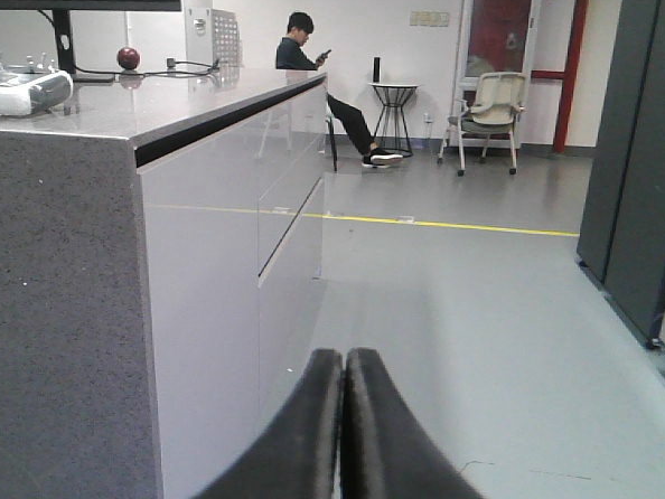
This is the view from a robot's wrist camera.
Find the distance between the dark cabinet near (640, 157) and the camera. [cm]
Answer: Roughly 230 centimetres.
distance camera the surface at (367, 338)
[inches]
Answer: Depth: 84 inches.
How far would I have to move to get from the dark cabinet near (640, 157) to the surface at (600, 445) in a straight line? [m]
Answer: Straight line: 1.25 metres.
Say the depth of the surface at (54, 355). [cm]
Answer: About 76 centimetres.
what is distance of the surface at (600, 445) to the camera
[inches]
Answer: Roughly 64 inches.
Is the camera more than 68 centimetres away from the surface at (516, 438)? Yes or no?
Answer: Yes
